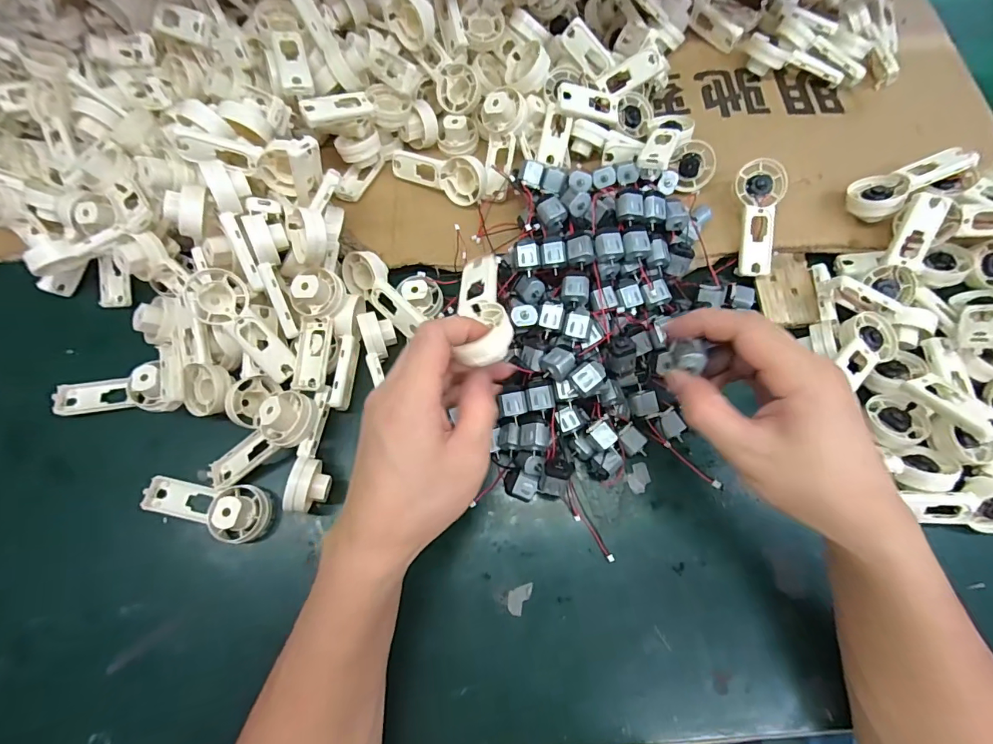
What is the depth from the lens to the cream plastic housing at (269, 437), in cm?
34.0
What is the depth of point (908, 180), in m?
0.365
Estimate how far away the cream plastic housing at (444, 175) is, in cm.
41.1
